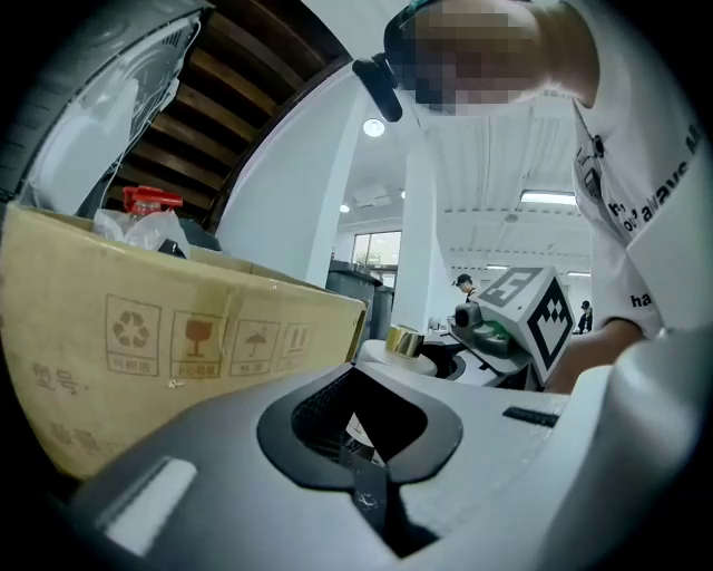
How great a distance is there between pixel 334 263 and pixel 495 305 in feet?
2.444

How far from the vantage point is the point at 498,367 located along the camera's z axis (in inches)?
3.61

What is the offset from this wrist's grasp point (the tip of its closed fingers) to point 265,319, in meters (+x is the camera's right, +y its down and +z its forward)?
(-0.110, -0.014, 0.063)

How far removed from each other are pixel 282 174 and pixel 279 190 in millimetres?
131

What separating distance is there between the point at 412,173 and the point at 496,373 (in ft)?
5.623

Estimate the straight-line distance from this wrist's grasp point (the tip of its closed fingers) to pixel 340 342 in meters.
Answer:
0.215

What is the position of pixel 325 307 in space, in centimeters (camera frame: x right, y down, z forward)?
(-4.8, 3.5, 25.3)

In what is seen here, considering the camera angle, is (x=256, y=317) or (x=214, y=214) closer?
(x=256, y=317)

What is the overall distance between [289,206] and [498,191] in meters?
2.735

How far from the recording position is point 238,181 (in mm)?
1525

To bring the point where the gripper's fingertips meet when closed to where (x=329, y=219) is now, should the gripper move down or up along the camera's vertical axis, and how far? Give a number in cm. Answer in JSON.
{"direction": "up", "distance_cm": 29.0}

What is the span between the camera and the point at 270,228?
73.4 centimetres

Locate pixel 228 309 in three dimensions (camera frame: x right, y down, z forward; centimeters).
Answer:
(-12.4, 2.4, 13.9)

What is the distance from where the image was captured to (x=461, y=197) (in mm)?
2178

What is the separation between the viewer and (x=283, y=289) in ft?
0.605

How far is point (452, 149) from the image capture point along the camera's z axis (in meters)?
1.432

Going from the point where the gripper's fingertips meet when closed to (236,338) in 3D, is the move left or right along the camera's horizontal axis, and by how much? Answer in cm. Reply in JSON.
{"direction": "left", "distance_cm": 13.4}

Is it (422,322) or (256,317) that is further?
(422,322)

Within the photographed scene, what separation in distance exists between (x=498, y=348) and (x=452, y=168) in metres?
2.446

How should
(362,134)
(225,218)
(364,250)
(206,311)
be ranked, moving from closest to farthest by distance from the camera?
(206,311) → (225,218) → (362,134) → (364,250)

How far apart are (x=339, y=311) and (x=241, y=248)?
0.979 m

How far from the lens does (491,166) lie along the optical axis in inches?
57.12

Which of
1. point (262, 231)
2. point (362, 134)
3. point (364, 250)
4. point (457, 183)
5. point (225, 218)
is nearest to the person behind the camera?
point (262, 231)

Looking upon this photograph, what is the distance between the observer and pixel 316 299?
0.766ft

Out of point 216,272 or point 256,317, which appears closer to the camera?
point 216,272

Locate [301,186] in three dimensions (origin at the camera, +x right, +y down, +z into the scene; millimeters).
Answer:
(-246, -432, 660)

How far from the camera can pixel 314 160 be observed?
65.9cm
